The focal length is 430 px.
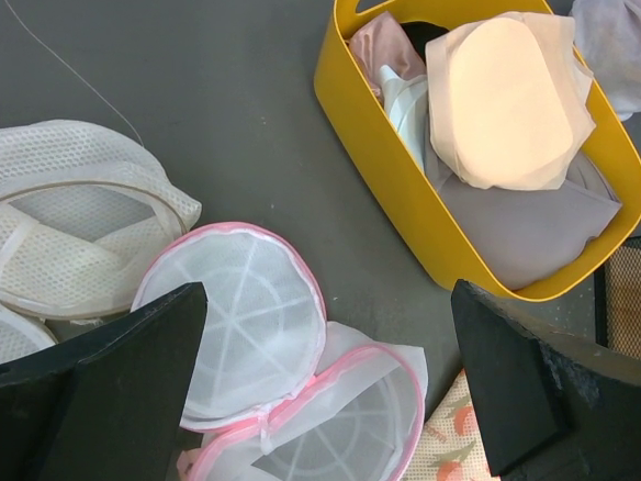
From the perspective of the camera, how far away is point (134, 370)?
0.317 feet

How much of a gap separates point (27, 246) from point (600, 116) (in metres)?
0.503

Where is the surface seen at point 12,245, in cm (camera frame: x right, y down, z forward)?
(-22.9, 0.4, 31.7)

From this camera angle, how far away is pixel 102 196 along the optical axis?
1.164ft

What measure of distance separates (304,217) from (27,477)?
1.166 ft

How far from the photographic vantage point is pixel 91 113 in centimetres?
37.9

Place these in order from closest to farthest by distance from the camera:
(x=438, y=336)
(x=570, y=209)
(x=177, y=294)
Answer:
1. (x=177, y=294)
2. (x=570, y=209)
3. (x=438, y=336)

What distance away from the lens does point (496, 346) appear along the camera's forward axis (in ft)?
0.358

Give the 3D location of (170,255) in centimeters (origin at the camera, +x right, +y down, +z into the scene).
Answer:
(-11.6, 1.1, 33.1)

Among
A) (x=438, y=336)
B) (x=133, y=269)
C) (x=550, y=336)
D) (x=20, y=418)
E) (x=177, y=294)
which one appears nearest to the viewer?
(x=20, y=418)

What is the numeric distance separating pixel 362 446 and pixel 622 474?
34.7cm

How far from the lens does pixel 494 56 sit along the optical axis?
34.0 cm

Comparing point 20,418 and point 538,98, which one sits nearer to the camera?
point 20,418

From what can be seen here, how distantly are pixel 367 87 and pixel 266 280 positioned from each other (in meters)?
0.178

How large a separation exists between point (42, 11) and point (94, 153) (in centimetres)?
14.8

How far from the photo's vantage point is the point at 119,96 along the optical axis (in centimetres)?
38.8

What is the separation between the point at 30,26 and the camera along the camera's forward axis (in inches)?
14.86

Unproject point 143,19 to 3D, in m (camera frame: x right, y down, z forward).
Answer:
(-0.169, -0.211, 0.405)

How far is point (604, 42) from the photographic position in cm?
46.0

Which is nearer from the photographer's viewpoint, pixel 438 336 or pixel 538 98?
pixel 538 98

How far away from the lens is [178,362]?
4.87 inches

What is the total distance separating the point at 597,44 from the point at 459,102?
9.97 inches

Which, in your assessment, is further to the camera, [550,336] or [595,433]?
[550,336]
